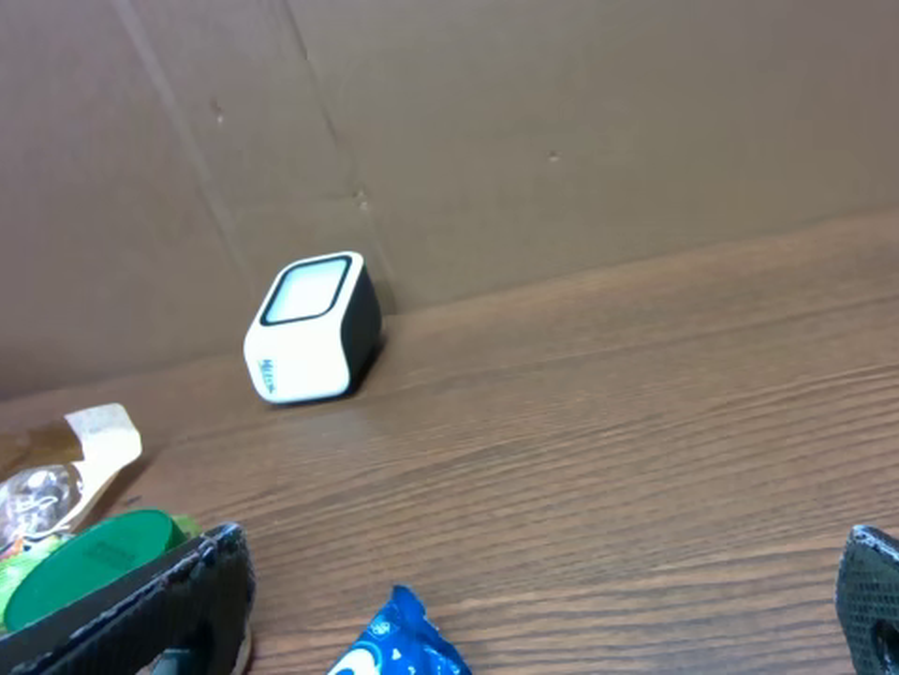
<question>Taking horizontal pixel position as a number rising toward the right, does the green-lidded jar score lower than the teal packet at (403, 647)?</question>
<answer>yes</answer>
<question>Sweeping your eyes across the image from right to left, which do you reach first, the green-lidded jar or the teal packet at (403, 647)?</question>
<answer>the teal packet</answer>
